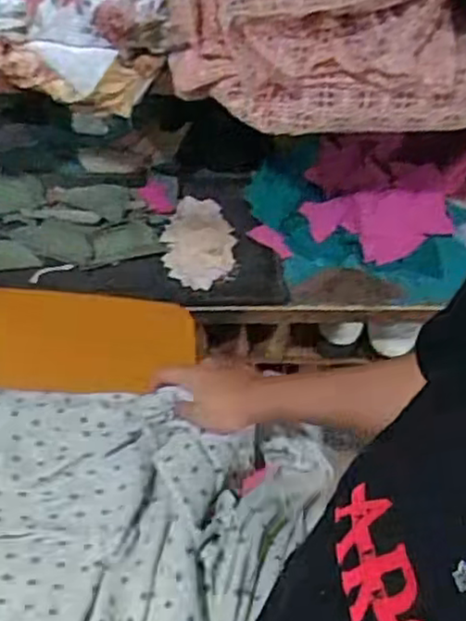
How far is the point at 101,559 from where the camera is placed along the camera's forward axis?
0.578m

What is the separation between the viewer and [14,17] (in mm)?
692

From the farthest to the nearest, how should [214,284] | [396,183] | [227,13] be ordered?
[396,183], [214,284], [227,13]

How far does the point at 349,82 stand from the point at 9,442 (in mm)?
483

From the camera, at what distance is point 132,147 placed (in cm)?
109.9

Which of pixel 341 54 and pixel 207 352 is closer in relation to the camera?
pixel 341 54

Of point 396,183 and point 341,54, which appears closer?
point 341,54

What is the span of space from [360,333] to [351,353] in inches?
2.10

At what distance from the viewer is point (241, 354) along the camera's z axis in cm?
113.0

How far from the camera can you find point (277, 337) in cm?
110.7

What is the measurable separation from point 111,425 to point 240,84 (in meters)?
0.369

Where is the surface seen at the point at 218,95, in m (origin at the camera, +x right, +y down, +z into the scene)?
(-0.018, -0.223, 0.753)

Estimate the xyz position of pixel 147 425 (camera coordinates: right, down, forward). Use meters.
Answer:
(-0.082, 0.111, 0.653)

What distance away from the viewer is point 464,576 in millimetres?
224

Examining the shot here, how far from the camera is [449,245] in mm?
1015

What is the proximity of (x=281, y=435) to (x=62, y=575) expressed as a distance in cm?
25.8

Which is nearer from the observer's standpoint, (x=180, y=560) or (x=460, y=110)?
(x=180, y=560)

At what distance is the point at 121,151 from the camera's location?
1.098 m

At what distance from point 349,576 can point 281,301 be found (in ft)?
2.252

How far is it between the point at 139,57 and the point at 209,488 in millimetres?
456

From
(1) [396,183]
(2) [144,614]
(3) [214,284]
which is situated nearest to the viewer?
(2) [144,614]

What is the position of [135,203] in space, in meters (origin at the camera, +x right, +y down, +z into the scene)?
(-0.137, -0.147, 0.977)

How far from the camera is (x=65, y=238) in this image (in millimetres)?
919
